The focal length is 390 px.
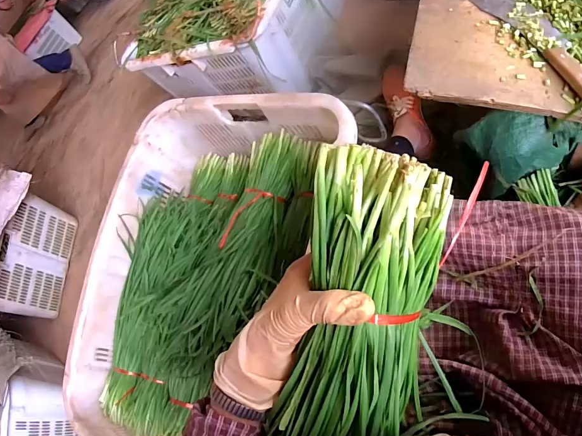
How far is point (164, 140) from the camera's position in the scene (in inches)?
31.25

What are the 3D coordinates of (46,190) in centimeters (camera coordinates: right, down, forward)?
(-118.2, -14.3, 158.4)

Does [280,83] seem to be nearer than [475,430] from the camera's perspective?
No

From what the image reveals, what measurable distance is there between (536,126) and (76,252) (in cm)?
145.9

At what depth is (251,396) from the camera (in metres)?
0.274

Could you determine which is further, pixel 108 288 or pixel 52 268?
pixel 52 268

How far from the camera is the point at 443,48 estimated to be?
1.558ft

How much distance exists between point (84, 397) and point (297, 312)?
0.622 m

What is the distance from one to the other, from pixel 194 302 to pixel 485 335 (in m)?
0.431

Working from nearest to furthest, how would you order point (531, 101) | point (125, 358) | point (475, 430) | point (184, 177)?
point (475, 430) < point (531, 101) < point (125, 358) < point (184, 177)

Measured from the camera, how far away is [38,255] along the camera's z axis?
1129mm

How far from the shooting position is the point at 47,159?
5.493ft

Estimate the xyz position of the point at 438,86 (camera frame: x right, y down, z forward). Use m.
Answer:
(0.187, -0.174, 0.459)

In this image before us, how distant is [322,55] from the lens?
1013 millimetres

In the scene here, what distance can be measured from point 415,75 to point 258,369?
0.414 meters

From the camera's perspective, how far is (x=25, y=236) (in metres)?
1.091

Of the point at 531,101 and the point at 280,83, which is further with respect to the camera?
the point at 280,83

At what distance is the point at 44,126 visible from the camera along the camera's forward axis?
1.889m

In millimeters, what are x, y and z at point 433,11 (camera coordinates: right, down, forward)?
(204, -319, 499)

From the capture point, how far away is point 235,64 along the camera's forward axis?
2.737ft

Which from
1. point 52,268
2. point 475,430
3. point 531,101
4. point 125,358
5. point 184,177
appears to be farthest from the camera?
point 52,268

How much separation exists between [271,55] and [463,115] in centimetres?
51.7

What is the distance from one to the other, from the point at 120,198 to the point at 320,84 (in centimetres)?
59.0
